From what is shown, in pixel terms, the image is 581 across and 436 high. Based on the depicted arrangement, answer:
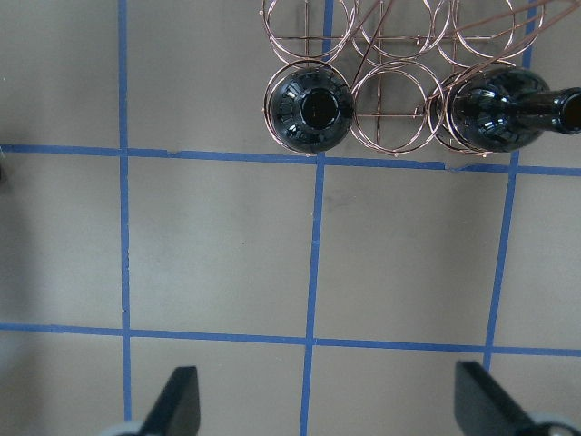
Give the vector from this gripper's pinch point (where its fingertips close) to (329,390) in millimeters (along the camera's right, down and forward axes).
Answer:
(35, 177, 408)

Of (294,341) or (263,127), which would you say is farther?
(294,341)

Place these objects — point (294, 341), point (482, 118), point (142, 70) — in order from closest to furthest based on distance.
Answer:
point (482, 118), point (142, 70), point (294, 341)

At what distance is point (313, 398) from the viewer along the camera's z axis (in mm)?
571

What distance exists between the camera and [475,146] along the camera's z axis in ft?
1.27

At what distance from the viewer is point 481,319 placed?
549 millimetres

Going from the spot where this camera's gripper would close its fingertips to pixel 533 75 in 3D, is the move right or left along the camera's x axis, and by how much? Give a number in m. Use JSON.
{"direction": "right", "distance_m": 0.184}

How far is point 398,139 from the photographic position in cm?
51.0

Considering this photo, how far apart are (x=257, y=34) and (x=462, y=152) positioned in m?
0.28

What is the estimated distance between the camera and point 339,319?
55.1cm

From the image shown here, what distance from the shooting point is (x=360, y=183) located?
521 mm

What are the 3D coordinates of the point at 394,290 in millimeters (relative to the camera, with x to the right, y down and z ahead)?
(127, 97, 543)

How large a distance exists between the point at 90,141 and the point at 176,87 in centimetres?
12.7

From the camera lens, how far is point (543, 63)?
1.618 feet

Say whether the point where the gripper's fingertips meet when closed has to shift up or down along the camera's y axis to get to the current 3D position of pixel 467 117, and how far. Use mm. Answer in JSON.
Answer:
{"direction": "up", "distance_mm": 146}

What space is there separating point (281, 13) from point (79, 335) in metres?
0.49

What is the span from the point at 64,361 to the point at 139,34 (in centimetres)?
43.8

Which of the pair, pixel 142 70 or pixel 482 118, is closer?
pixel 482 118

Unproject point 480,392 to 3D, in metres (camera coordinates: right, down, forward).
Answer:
(0.055, 0.053, 0.125)

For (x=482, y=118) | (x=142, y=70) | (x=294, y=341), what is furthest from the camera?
(x=294, y=341)

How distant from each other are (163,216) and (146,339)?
0.17 m

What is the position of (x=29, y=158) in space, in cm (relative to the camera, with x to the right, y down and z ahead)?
(-33.2, -7.1, 52.1)

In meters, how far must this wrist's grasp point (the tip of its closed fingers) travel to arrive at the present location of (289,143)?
0.24

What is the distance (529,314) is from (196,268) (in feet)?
1.44

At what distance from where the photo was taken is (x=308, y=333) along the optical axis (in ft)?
1.82

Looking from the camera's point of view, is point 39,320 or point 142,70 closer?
point 142,70

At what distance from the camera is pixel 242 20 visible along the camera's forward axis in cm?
49.0
